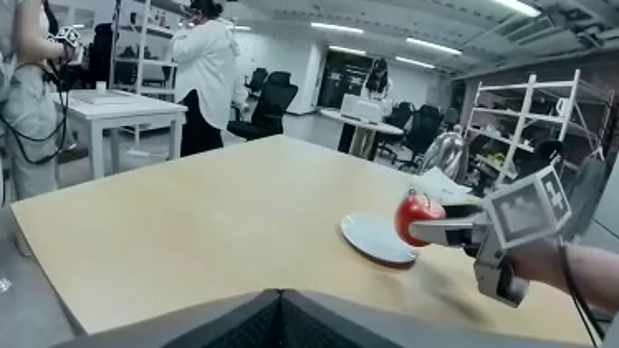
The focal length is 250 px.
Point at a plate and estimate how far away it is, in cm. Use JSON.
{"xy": [373, 232], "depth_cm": 44.8}
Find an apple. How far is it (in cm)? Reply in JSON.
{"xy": [416, 206], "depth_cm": 34.0}
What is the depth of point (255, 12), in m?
5.076
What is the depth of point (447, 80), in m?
4.804
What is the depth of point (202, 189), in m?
0.503
